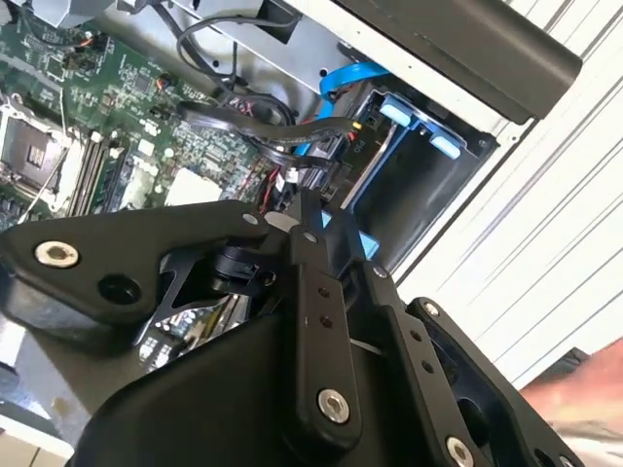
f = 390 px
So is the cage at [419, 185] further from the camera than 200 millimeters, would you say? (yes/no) yes
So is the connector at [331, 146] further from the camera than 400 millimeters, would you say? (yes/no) no
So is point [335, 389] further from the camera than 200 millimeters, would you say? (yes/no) no
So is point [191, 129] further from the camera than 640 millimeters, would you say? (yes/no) no
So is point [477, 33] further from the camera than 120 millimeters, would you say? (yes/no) yes
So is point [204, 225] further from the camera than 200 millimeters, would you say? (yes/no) no
